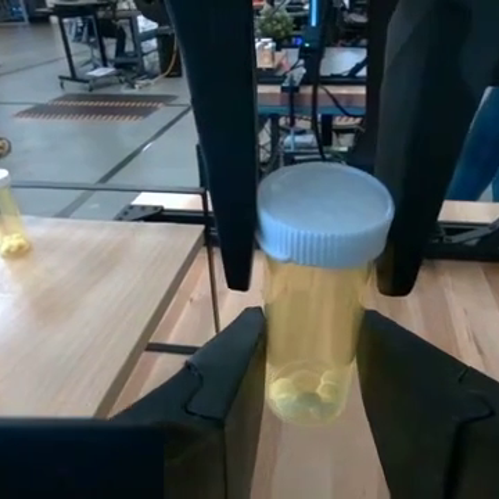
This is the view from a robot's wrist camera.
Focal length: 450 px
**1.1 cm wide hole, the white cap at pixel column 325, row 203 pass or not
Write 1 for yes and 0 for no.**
0

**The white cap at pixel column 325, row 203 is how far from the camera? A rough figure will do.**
approximately 8 cm

